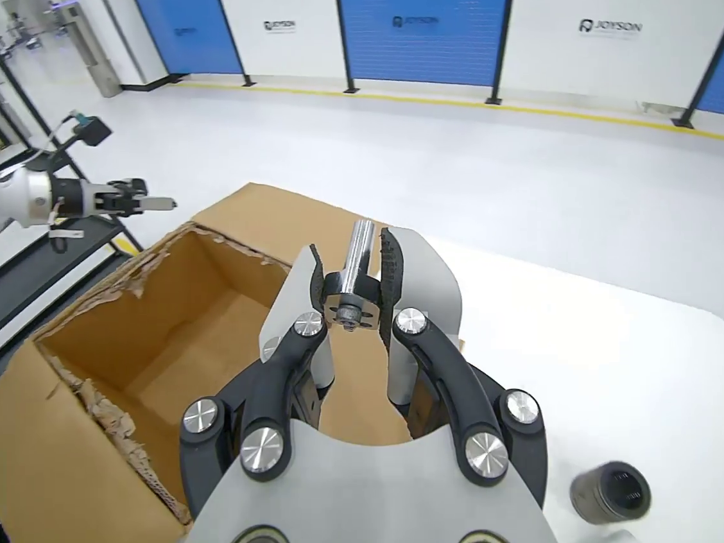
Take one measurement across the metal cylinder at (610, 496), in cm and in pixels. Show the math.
Physical size ~ 5.1 cm
Edge pixels: (605, 463), (614, 521)
Size in the image = sqrt((614 - 605)**2 + (521 - 463)**2) = 59 px
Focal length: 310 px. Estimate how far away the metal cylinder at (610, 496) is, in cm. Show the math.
Distance from the camera = focal length * physical size / size in the image = 310 * 5.1 / 59 = 26.8 cm
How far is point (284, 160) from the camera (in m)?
2.271
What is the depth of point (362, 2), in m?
2.621
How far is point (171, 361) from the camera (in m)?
0.463
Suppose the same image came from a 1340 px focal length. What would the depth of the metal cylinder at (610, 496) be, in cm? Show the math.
Distance from the camera = focal length * physical size / size in the image = 1340 * 5.1 / 59 = 115.8 cm
